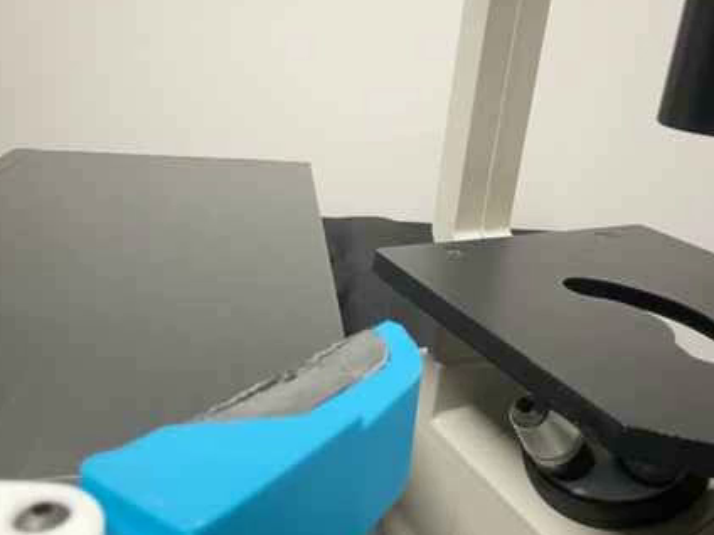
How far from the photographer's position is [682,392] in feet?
0.854

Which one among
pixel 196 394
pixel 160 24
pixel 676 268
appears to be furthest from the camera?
pixel 160 24

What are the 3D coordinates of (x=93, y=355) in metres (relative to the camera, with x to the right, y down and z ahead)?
(-0.109, 0.037, 0.300)

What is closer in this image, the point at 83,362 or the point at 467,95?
the point at 83,362

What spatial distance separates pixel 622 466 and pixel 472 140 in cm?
18.3

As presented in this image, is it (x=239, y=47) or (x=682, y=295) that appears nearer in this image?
(x=682, y=295)

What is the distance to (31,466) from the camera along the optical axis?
232mm

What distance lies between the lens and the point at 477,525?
0.361 m

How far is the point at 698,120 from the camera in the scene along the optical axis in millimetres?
276

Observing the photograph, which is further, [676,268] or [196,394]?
[676,268]

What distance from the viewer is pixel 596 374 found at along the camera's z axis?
26.7 centimetres

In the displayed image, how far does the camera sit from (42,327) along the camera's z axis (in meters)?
0.320

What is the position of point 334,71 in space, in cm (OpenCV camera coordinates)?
(-2.6, -22.7, 84.1)

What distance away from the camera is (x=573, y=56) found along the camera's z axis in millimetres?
867

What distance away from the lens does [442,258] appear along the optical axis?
14.68 inches

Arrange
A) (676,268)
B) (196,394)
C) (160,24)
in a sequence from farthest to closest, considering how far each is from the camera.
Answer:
1. (160,24)
2. (676,268)
3. (196,394)

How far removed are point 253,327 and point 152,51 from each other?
23.01 inches

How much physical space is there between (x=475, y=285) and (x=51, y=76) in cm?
66.8

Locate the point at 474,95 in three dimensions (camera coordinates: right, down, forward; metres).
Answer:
(0.063, -0.093, 0.397)

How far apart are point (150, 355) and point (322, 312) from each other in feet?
0.296

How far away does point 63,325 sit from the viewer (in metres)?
0.323

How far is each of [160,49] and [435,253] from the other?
1.854 ft

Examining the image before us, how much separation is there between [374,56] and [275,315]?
0.557m
